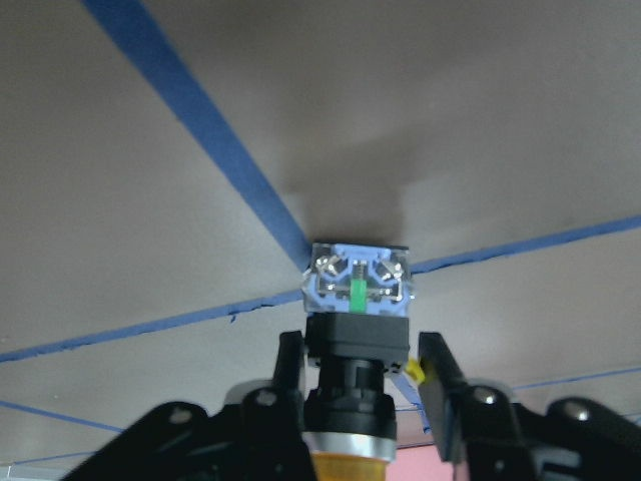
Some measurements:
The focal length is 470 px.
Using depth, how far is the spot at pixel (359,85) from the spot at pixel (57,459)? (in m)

They're about 0.564 metres apart.

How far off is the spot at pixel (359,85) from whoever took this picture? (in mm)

About 118 millimetres.

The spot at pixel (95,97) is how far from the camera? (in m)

I'd say 0.114 metres.

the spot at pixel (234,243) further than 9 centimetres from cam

yes

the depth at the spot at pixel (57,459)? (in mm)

505 millimetres from the camera.

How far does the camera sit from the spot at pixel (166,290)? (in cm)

It's roughly 19.9 centimetres from the lens.

